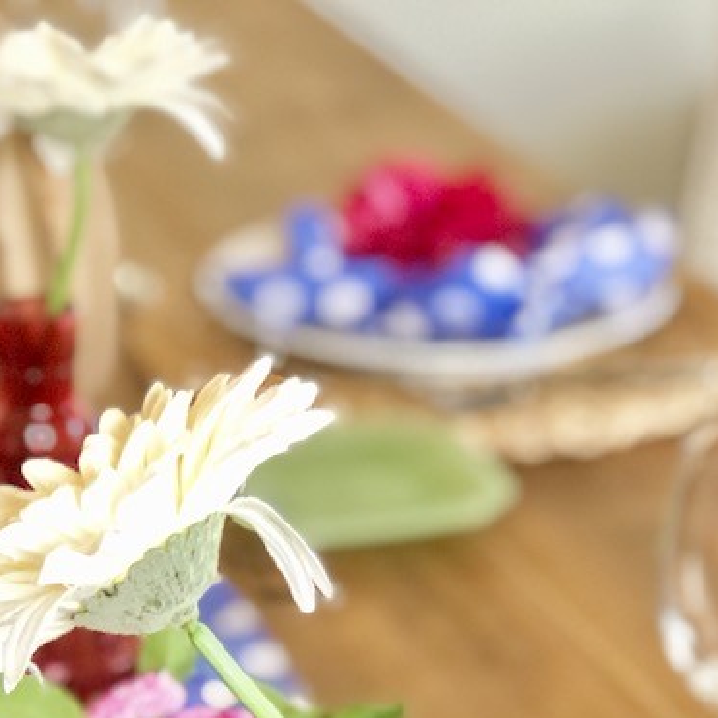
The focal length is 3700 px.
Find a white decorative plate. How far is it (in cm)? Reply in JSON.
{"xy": [422, 351], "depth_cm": 169.7}
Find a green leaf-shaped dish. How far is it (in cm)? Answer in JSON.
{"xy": [384, 484], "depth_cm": 162.3}
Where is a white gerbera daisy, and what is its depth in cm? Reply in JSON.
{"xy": [122, 529], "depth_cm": 83.8}
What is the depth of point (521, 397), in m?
1.683
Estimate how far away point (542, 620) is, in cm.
153.2
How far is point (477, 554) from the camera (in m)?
1.594
